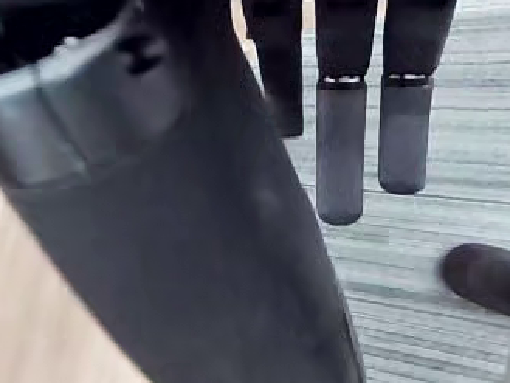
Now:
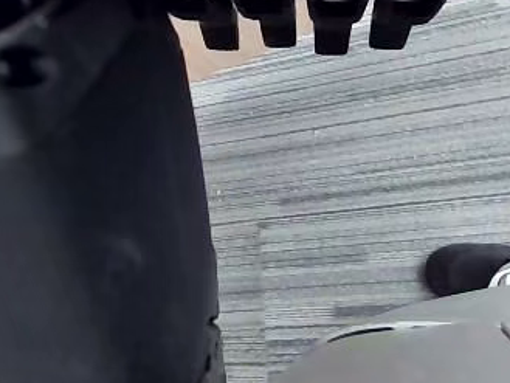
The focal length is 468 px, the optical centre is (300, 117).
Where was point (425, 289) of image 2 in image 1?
[440, 281]
